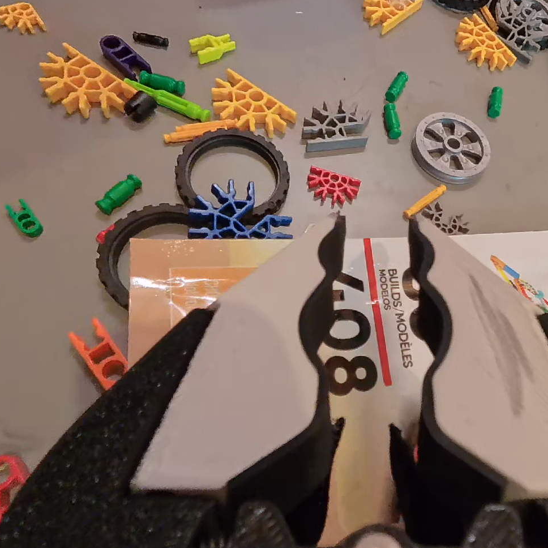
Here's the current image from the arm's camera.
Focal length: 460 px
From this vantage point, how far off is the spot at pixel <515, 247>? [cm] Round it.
18
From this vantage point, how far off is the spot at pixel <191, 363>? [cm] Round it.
9
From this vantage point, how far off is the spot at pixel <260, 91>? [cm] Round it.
21
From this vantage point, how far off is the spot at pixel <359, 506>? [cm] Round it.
14
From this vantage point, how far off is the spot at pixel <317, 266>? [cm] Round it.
11
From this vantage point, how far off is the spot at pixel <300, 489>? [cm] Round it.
7
